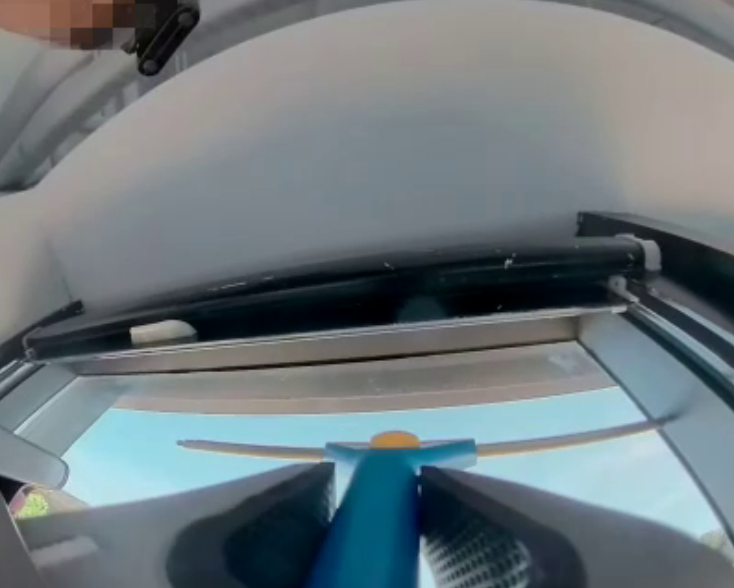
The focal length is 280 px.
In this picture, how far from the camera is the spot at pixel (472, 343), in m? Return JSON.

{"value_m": 0.25}

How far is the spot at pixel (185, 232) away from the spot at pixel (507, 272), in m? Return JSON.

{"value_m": 0.39}

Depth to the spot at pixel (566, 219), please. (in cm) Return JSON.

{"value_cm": 28}

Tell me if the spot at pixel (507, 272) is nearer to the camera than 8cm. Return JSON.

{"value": false}

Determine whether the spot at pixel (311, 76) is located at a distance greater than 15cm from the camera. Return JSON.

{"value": true}

